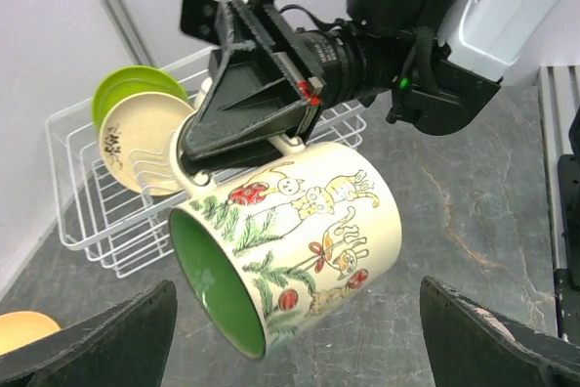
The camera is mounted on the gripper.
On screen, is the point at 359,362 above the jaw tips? no
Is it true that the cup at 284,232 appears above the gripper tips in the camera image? yes
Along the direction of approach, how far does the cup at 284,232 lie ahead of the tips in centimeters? 6 cm
